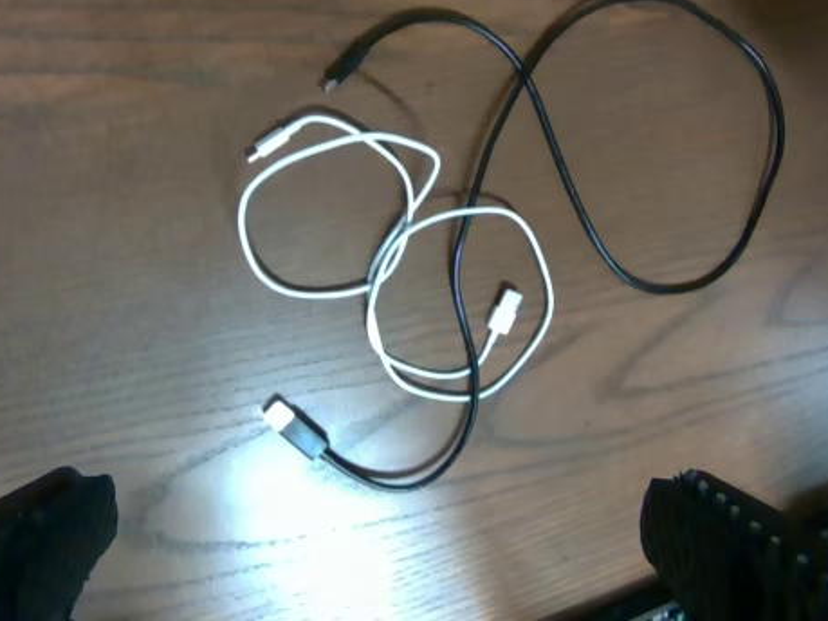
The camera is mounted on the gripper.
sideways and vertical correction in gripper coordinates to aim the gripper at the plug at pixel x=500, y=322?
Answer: The gripper should go 7.0 centimetres right and 9.5 centimetres down.
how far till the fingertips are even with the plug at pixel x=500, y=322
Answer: I'd say 23.8 centimetres.
